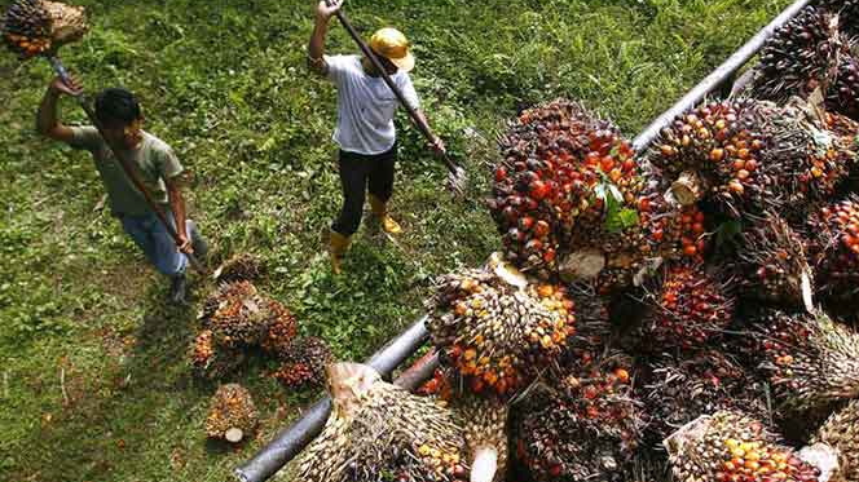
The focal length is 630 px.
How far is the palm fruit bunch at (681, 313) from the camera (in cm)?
220.7
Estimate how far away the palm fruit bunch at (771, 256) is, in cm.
224.6
